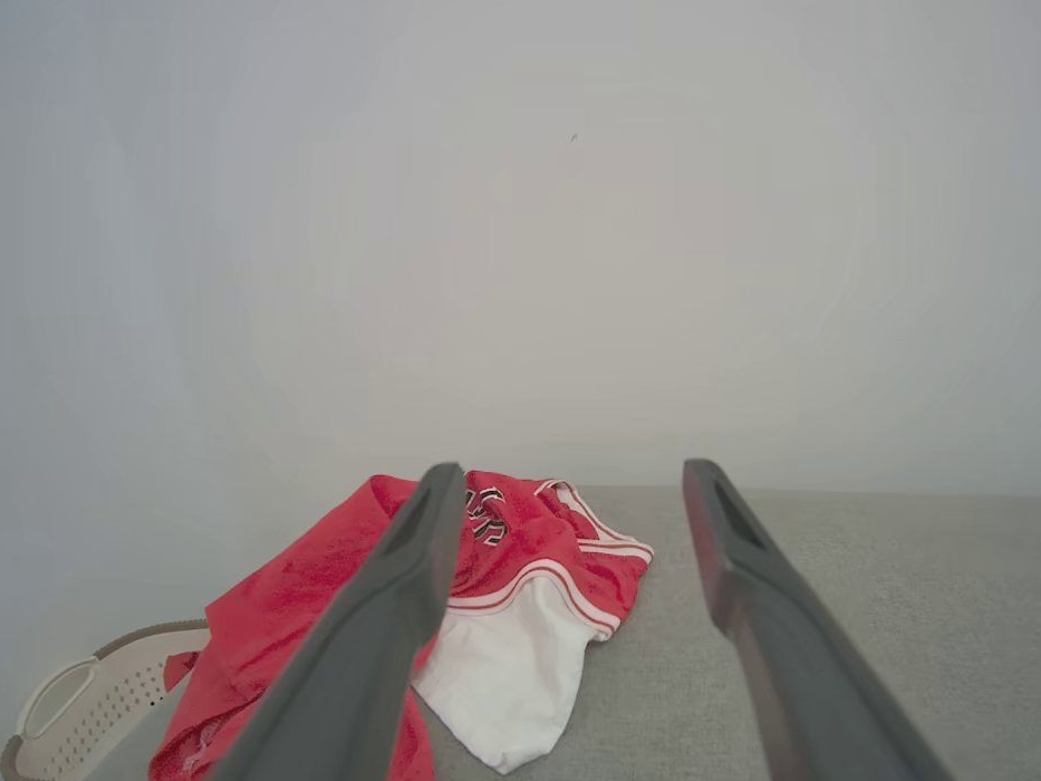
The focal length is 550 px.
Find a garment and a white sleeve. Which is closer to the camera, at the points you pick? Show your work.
Garment: pixel (531, 537), depth ≈ 36.0 cm
White sleeve: pixel (497, 682), depth ≈ 29.0 cm
Depths: 29.0 < 36.0
Closer: white sleeve
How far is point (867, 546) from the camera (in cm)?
37.1
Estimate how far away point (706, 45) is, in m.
0.505
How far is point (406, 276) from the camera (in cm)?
60.8
